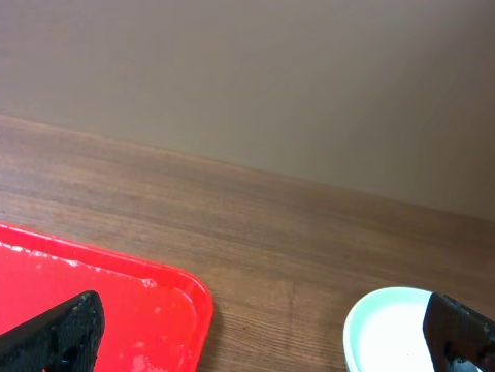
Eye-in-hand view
From the end effector fingertips to the red tray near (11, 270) it is 31.7 cm.
